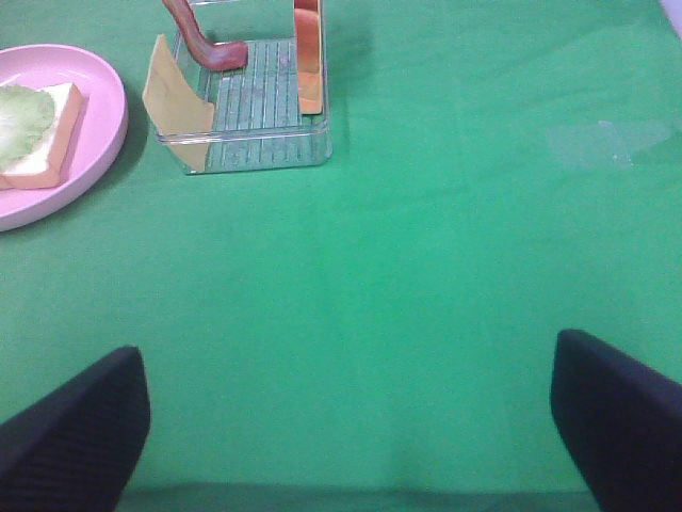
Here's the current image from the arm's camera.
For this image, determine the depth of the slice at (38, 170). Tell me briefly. The z-distance from the camera to the slice at (38, 170) is 41.9 centimeters.
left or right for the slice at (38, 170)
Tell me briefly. Relative to the end effector, the slice at (38, 170) falls on the left.
